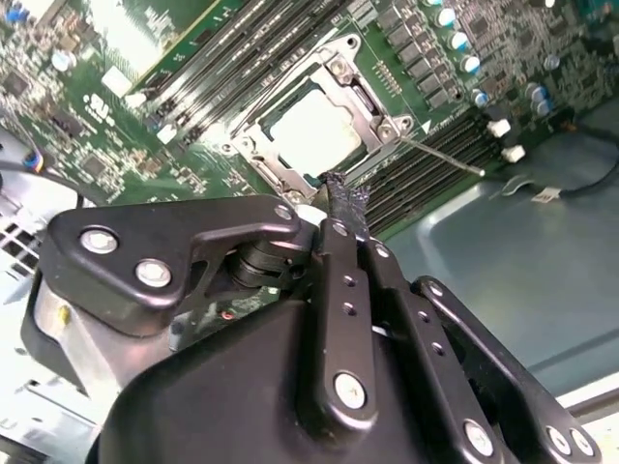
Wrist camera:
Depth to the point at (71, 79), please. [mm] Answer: Its depth is about 213mm.
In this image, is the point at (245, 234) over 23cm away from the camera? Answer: No
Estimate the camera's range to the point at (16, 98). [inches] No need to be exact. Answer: 9in or so.
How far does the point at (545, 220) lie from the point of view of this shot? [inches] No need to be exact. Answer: Around 8in.
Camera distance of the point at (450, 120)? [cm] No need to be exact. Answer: Somewhere near 23cm.
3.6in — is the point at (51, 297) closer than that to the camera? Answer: Yes
